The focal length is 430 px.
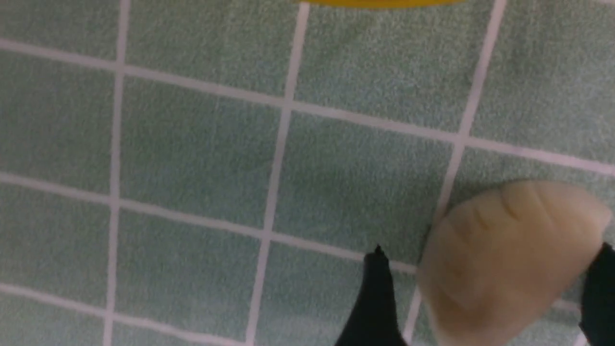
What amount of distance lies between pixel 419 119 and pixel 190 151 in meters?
0.070

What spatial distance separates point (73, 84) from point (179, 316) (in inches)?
3.27

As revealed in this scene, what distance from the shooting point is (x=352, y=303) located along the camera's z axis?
0.462 feet

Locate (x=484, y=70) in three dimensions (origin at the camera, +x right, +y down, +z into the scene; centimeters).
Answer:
(4.5, -3.0, 11.8)

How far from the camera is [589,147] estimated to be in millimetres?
119

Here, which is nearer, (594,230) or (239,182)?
(594,230)

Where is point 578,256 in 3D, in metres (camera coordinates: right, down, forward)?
(0.068, 0.019, 0.113)

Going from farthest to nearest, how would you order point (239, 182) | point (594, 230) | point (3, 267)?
point (3, 267), point (239, 182), point (594, 230)

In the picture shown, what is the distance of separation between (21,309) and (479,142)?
17.0 cm

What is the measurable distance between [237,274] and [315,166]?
4.6 centimetres

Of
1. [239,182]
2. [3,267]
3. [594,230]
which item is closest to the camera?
[594,230]

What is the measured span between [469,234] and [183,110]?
91 mm

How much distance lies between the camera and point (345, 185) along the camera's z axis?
0.131 meters

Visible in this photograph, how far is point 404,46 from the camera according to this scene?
119 mm

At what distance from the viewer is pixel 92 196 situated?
0.144 meters

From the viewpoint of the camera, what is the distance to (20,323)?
16.3cm

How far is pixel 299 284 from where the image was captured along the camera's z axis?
142 millimetres

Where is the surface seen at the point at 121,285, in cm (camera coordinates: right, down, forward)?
(-6.7, 3.6, 15.2)

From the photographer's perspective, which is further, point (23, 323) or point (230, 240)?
point (23, 323)

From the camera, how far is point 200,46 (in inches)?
4.98

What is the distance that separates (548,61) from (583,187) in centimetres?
3.6

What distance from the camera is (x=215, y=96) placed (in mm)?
130
